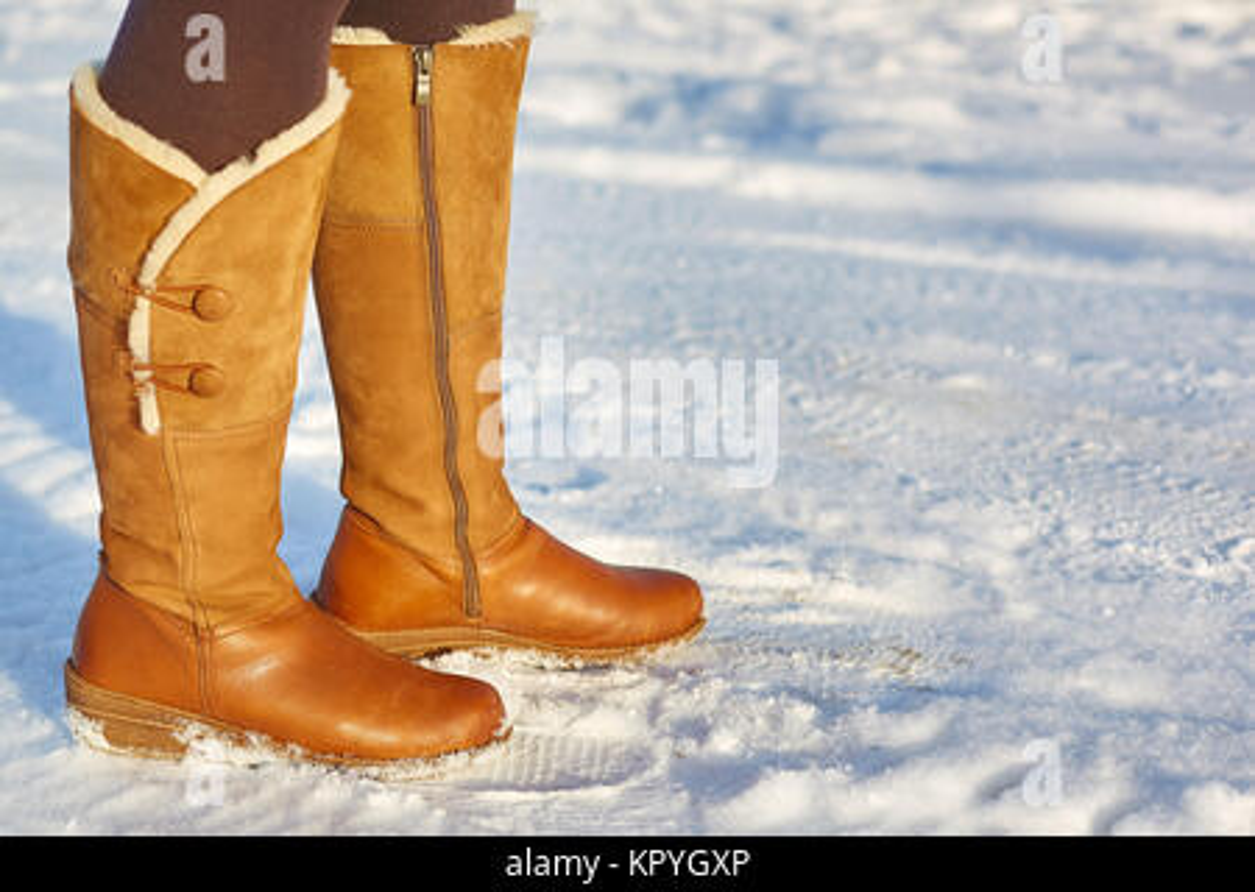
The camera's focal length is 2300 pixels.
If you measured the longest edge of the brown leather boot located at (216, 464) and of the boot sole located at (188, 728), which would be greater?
the brown leather boot
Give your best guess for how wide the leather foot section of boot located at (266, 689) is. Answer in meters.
0.09 metres
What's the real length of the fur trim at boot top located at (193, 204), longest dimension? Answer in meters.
0.22 metres
